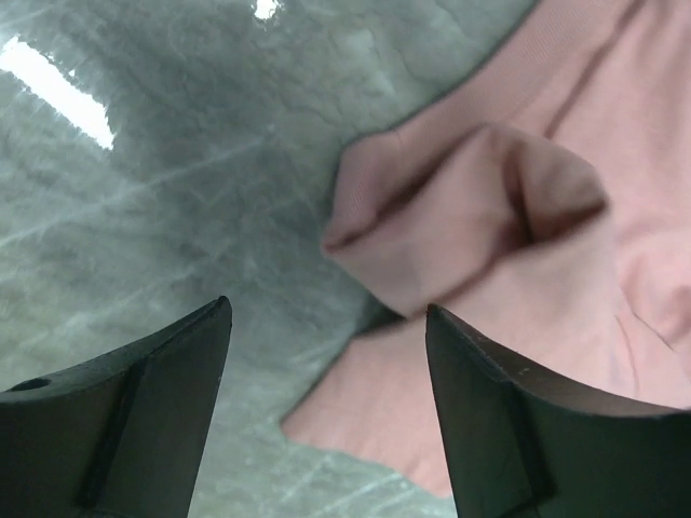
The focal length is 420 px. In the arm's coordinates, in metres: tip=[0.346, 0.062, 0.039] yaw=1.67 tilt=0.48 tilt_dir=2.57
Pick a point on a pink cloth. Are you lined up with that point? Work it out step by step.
Pink cloth: at (526, 205)
Where the gripper would land: (308, 272)
Offset right in the image ≈ 0.079 m
Offset up in the image ≈ 0.030 m
Image right, in the arm's axes = (cos(yaw), sin(yaw)) = (cos(1.67), sin(1.67)) = (-0.099, 0.995)
Image up, in the arm's axes = (-sin(yaw), cos(yaw)) = (-0.995, -0.099)
Move = offset right · image right + offset up · image up = 0.079 · (-0.099, 0.995) + 0.030 · (-0.995, -0.099) = (-0.038, 0.076) m
Goal = tip + move = (0.346, 0.062) + (-0.038, 0.076) = (0.308, 0.138) m
Length of the move = √((-0.038)² + 0.076²) = 0.085 m
Lined up (within 0.02 m)? 0.085 ≥ 0.02, so no
